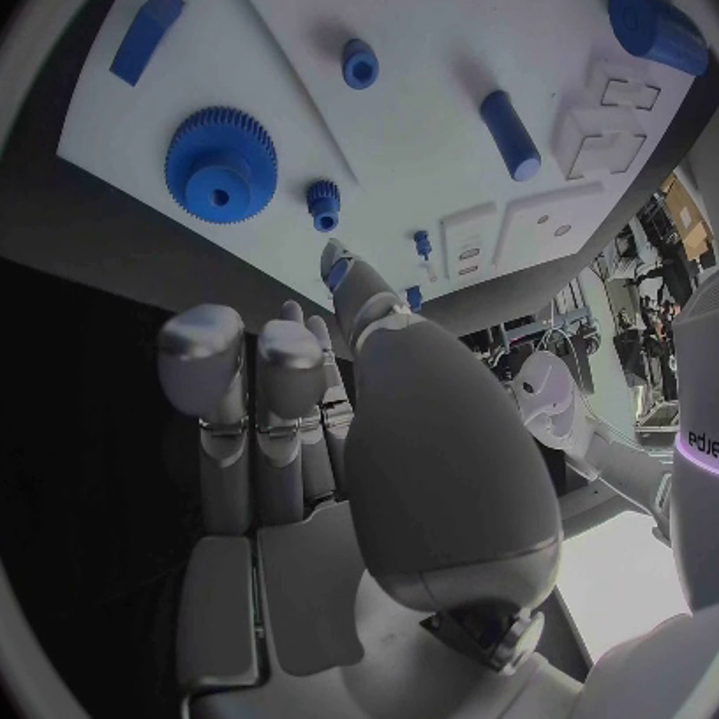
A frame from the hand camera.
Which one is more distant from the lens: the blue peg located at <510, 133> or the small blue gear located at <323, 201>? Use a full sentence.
Between the blue peg located at <510, 133> and the small blue gear located at <323, 201>, the one lying at greater depth is the small blue gear.
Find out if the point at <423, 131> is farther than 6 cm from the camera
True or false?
True
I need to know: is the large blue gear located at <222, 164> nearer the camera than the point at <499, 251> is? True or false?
True
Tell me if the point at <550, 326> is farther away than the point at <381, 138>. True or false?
True
